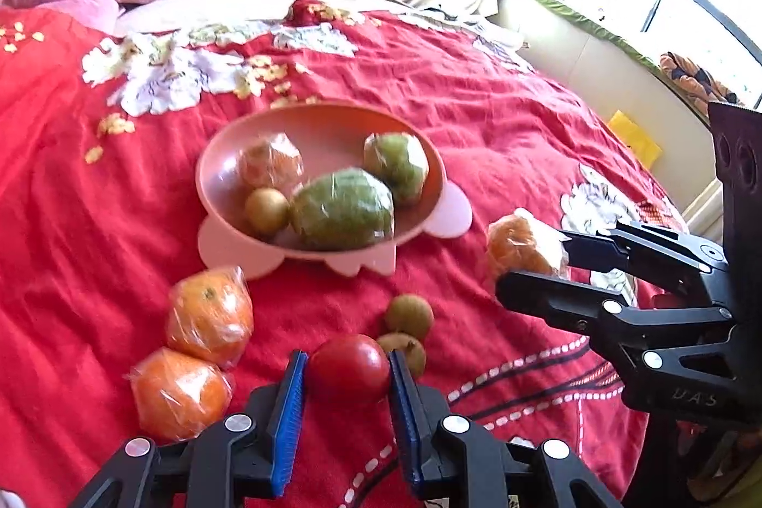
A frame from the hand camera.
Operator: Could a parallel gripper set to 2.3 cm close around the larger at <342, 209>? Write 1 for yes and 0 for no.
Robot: 0
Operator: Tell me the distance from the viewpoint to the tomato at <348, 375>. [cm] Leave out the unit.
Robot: 10.6
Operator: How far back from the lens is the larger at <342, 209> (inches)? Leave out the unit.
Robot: 6.4
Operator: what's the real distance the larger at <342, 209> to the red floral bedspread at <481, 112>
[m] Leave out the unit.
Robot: 0.230
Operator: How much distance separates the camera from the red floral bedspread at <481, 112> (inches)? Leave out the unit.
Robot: 11.3
